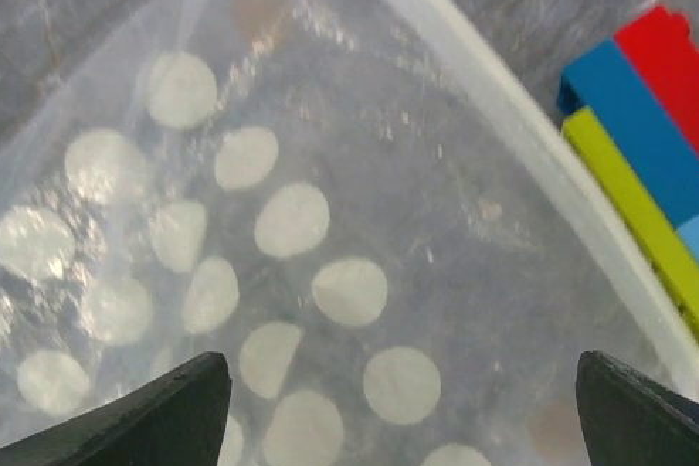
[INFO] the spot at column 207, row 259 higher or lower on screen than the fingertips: higher
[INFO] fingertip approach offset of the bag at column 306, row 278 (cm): 8
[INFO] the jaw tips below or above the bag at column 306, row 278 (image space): below
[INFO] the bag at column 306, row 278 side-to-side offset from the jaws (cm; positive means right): -4
